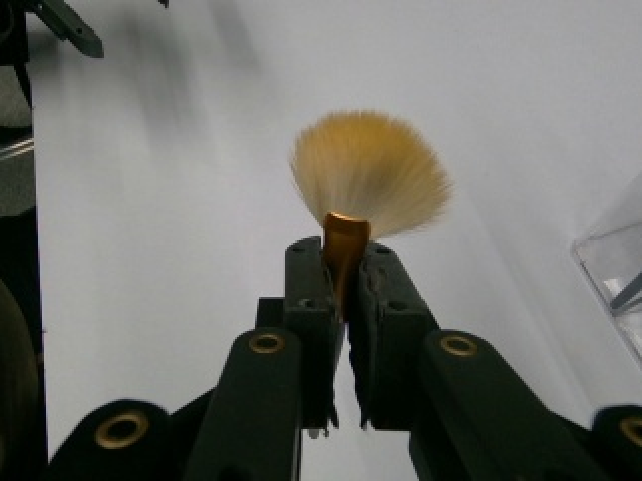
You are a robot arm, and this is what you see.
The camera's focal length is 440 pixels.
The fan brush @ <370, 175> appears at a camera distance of 0.094 meters.
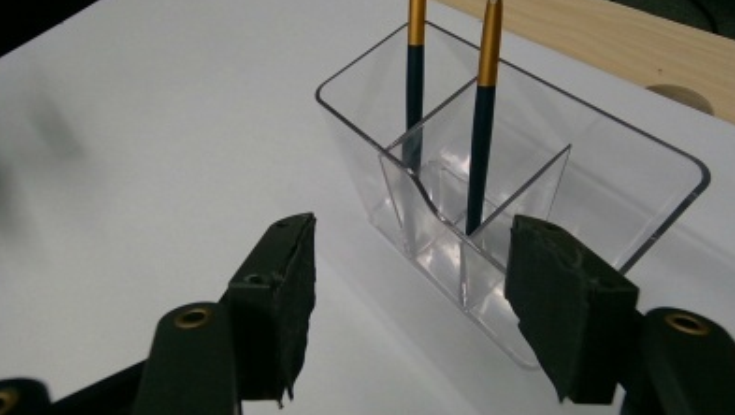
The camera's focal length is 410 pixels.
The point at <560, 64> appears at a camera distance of 0.288 meters.
